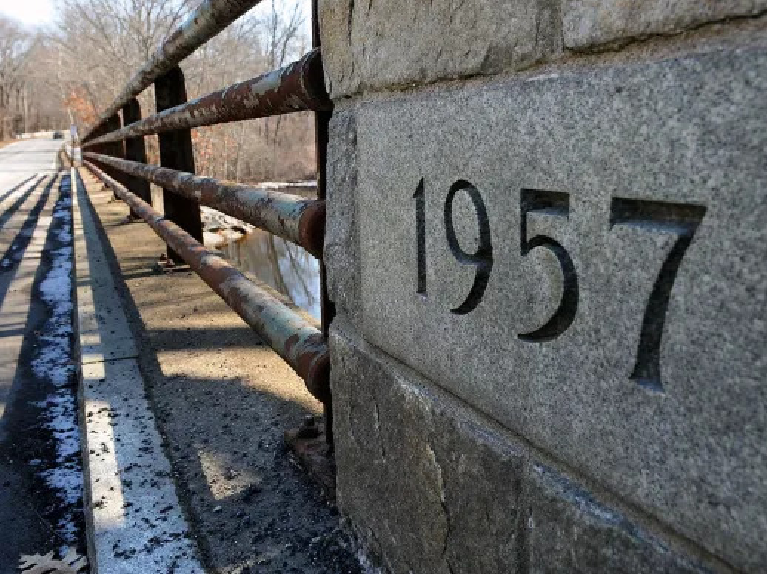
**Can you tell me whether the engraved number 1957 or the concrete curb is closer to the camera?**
the engraved number 1957

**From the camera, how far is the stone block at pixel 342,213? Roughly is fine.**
~1355 millimetres

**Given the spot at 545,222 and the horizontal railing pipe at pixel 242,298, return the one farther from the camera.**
the horizontal railing pipe at pixel 242,298

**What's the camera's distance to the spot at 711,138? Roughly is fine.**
~749 millimetres

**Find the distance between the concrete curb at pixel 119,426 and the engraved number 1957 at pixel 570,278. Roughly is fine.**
~1227 millimetres

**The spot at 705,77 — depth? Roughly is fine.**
~757 millimetres

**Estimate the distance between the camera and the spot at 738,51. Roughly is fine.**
~738 millimetres

